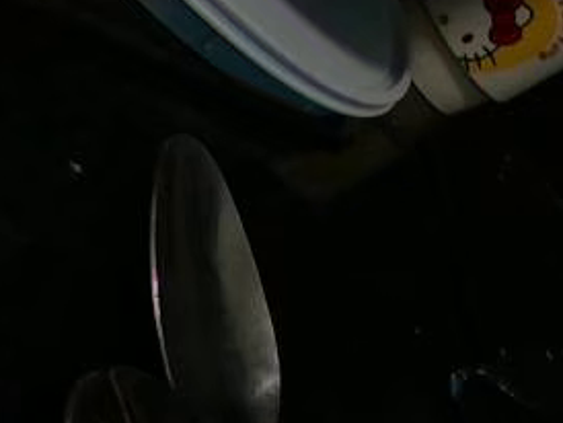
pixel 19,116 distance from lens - 0.172m.
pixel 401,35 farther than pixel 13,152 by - 0.207m.
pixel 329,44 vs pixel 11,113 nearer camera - Pixel 11,113.
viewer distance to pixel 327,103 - 0.273m.
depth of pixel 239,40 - 0.246m.
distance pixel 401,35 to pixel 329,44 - 0.081m.
